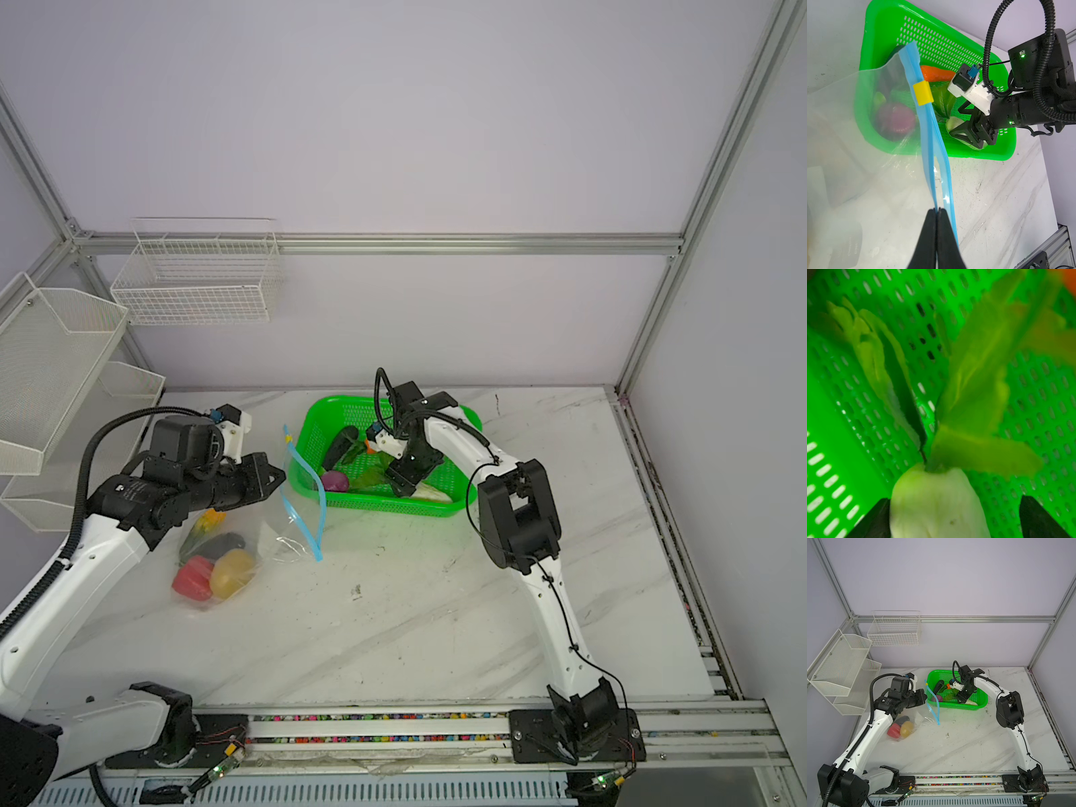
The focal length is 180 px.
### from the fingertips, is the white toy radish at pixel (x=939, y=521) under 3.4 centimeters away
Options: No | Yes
Yes

